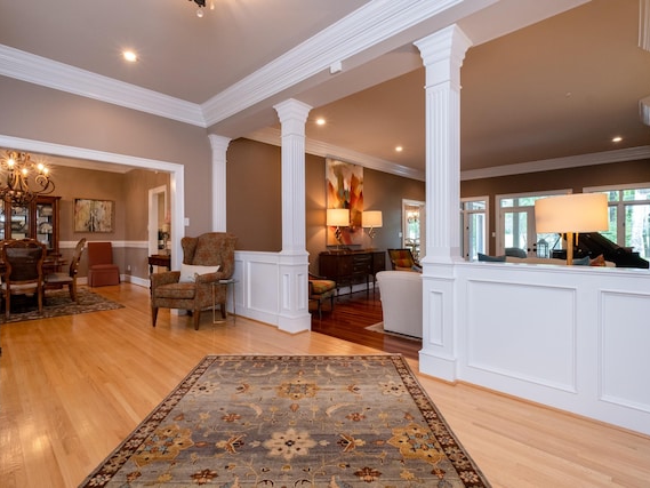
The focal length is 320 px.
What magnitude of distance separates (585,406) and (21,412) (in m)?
3.37

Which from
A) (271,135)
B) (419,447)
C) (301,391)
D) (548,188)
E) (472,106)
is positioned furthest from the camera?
(548,188)

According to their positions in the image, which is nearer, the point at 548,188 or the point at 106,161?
the point at 106,161

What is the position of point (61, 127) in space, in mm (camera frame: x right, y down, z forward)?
(-2829, -1248, 3482)

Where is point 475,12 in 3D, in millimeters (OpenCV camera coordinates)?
(995, -1530, 2130)

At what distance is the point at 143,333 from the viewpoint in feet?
11.8

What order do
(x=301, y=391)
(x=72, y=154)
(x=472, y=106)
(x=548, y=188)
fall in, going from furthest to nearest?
1. (x=548, y=188)
2. (x=472, y=106)
3. (x=72, y=154)
4. (x=301, y=391)

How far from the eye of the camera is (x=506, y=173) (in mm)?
8110

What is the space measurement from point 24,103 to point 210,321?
300 cm

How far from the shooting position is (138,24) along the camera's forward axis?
8.93 feet

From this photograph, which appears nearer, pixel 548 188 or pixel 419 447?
pixel 419 447

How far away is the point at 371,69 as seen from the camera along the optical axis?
113 inches

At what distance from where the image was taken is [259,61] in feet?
10.8

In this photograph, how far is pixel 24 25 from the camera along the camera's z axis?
274cm

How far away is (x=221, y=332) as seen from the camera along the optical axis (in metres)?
3.67

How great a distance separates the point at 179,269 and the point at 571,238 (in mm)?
4351

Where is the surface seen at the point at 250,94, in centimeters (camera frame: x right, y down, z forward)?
(-86, -173, 374)

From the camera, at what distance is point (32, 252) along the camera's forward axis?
14.9ft

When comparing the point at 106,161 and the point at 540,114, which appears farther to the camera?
the point at 540,114

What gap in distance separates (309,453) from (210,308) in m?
2.91

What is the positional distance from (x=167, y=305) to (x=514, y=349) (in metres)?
3.46

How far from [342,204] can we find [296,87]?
3401mm

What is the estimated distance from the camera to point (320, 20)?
2672 millimetres
